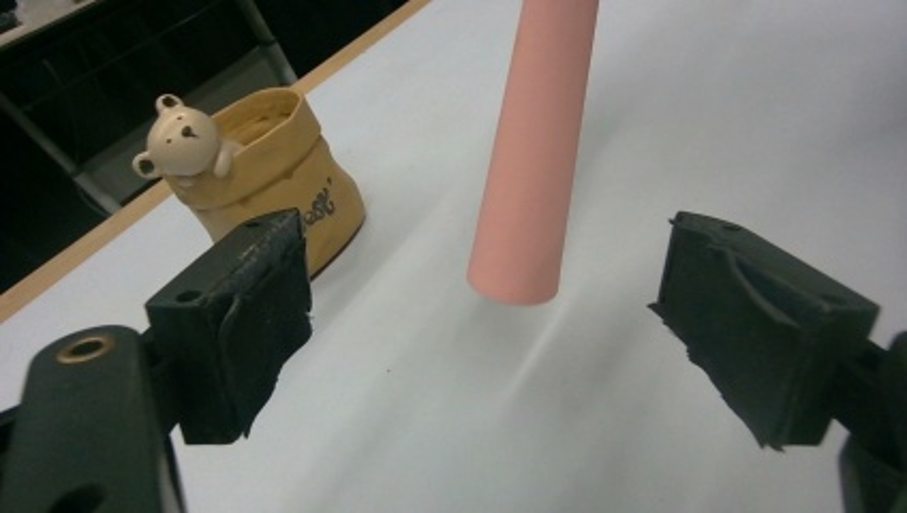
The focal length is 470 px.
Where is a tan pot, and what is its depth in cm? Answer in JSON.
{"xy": [285, 176], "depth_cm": 21.6}
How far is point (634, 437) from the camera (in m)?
0.15
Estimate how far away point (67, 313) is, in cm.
29.9
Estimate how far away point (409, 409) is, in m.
0.18
